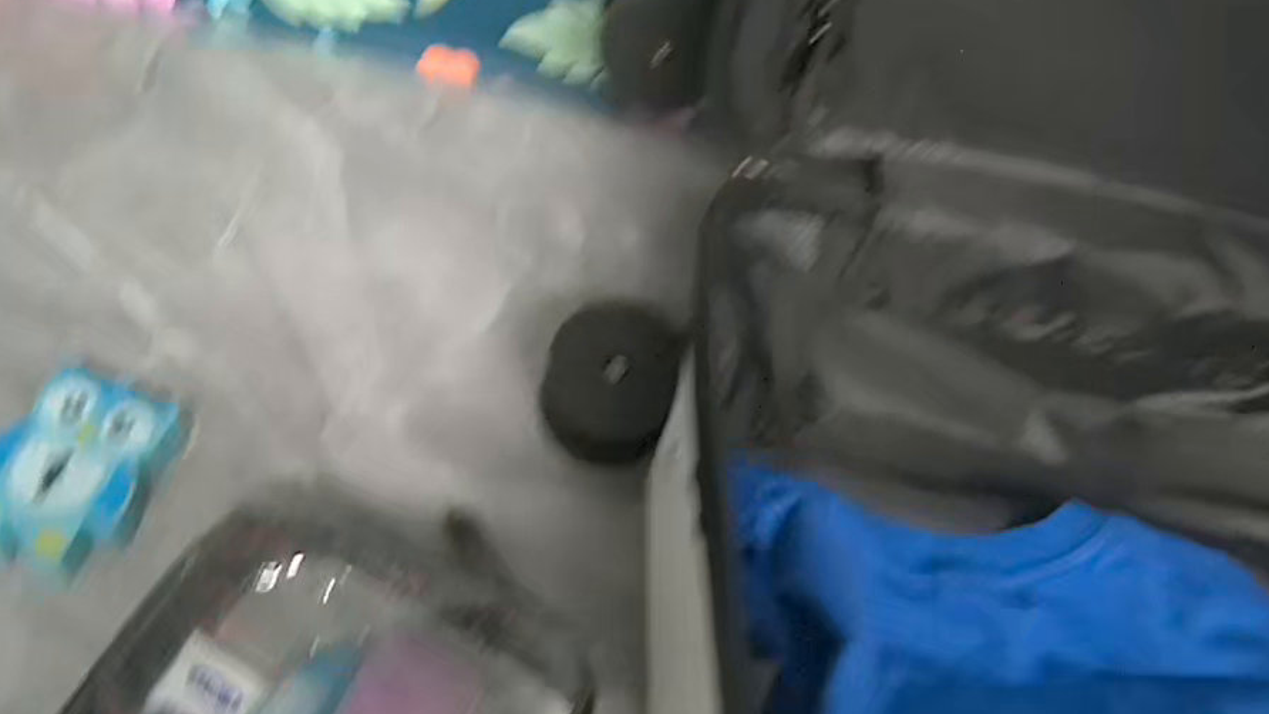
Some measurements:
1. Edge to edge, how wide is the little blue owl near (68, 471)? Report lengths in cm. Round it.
6 cm
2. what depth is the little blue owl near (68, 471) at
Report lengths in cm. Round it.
35 cm
